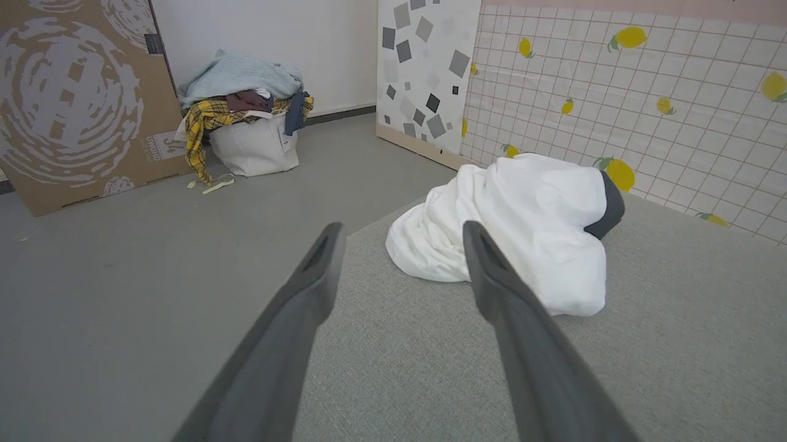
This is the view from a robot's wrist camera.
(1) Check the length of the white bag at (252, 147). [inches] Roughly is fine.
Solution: ~13in
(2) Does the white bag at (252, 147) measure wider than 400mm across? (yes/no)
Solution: no
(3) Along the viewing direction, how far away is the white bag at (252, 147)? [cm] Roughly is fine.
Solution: ~121cm
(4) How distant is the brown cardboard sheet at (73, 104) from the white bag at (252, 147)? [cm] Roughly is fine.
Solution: ~56cm
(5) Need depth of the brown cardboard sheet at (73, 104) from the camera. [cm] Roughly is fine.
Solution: ~95cm
